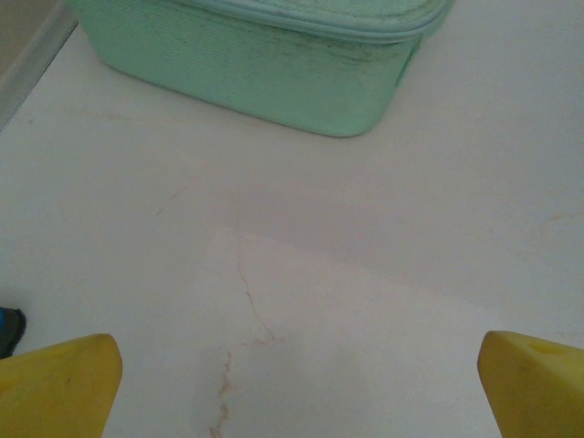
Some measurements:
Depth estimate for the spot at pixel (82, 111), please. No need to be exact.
24 cm.
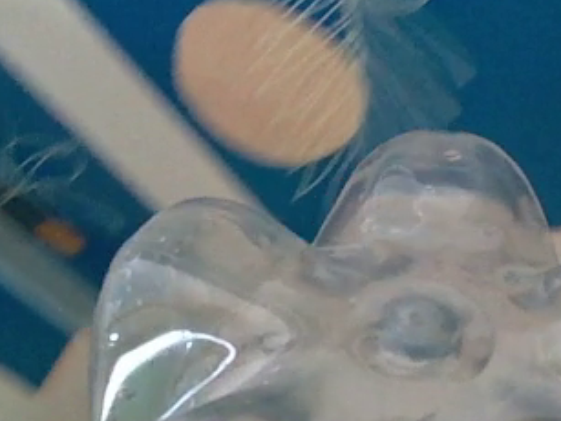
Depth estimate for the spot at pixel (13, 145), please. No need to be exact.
83 cm.
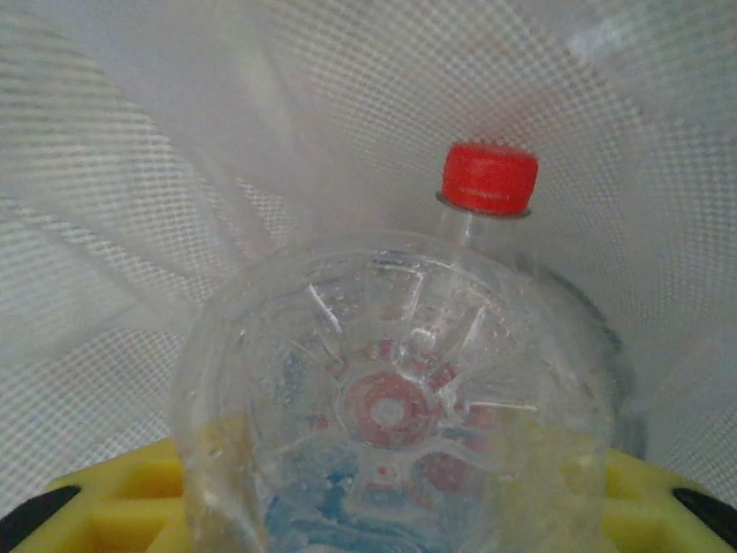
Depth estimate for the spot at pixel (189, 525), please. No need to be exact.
6 cm.
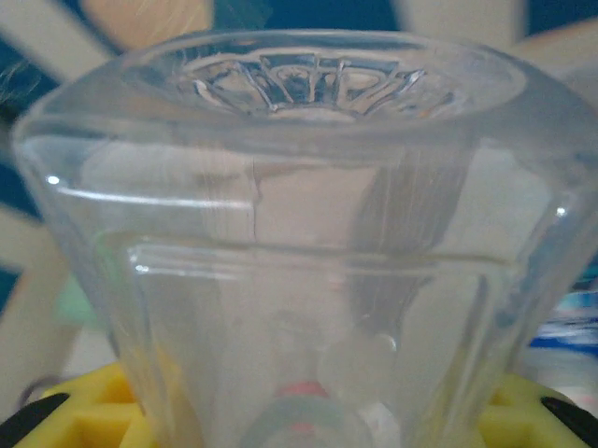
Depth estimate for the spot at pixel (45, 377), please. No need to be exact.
79 cm.
